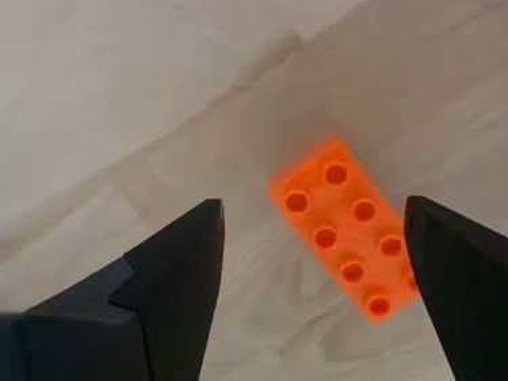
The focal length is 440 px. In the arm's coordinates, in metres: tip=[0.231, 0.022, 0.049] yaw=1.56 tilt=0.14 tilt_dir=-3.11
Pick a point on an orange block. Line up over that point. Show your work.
Orange block: pixel (348, 227)
Where the gripper would land: (305, 174)
Error right in the image ≈ 0.015 m
Error up in the image ≈ -0.018 m
Image right, in the arm's axes = (cos(yaw), sin(yaw)) = (cos(1.56), sin(1.56)) = (0.011, 1.000)
Image up, in the arm's axes = (-sin(yaw), cos(yaw)) = (-1.000, 0.011)
Move = error right * image right + error up * image up = 0.015 * (0.011, 1.000) + (-0.018) * (-1.000, 0.011) = (0.018, 0.015) m
Goal = tip + move = (0.231, 0.022) + (0.018, 0.015) = (0.249, 0.037) m
Distance to move = sqrt(0.018^2 + 0.015^2) = 0.023 m
Lined up before moving (within 0.02 m)? 0.023 >= 0.02, so no
